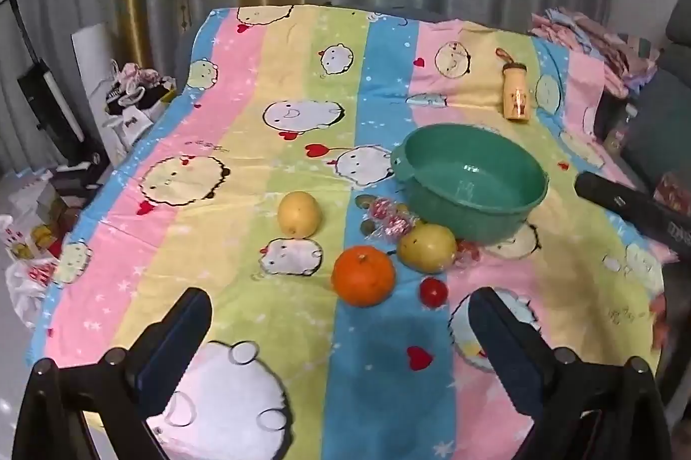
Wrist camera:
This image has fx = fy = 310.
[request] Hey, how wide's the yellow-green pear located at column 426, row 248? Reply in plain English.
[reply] Best guess: 60 mm.
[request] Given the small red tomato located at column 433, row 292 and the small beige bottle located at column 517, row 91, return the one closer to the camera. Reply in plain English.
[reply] the small red tomato
